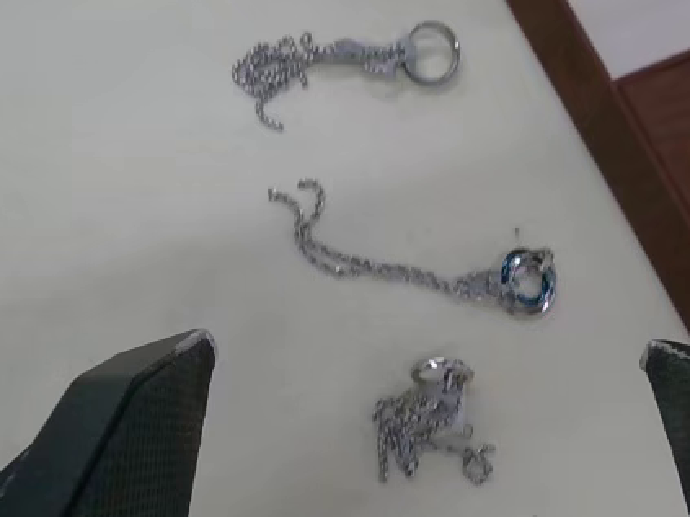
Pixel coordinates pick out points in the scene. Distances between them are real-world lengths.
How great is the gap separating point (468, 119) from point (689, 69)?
0.076 metres

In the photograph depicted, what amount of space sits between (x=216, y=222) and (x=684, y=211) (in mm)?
153

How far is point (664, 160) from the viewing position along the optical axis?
205mm

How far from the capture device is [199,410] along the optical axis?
9.9 centimetres

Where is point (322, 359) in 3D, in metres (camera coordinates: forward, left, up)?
(0.204, 0.007, -0.032)

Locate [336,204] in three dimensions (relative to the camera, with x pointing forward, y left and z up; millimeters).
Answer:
(220, 3, 18)

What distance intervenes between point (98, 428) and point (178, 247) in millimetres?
148

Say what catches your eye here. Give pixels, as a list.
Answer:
- chains (408,273)

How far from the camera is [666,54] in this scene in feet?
0.793

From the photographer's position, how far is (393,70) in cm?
23.3

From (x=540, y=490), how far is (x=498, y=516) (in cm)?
1.6

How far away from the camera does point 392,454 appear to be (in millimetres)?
196

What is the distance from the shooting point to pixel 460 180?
226mm

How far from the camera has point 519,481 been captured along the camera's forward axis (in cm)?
19.7

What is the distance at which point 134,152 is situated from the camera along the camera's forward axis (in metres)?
0.221

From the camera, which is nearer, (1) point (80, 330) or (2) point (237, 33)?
(1) point (80, 330)
